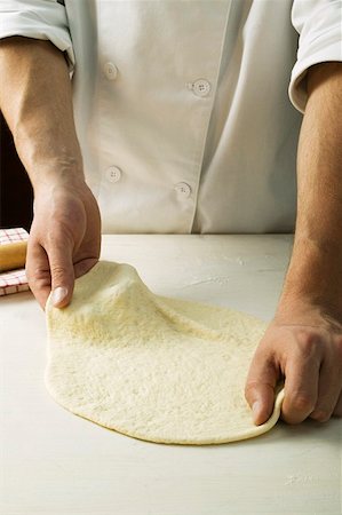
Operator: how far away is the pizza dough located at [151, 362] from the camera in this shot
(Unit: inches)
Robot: approx. 42.6in
